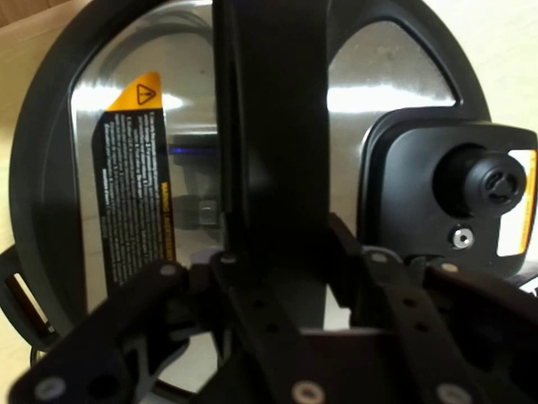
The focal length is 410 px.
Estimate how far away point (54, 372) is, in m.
0.08
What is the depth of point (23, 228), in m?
0.20
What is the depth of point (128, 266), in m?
0.19
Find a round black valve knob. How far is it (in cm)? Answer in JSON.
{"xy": [495, 186], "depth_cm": 16.8}
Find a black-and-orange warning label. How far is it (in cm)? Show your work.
Location: (133, 196)
Endpoints: (96, 186), (169, 178)
Size in the image = √((169 − 96)² + (186 − 178)²) = 73 px
Real size ≈ 3.4 cm
Depth = focal length × real size ÷ size in the image = 410 × 3.4 ÷ 73 = 19.1 cm
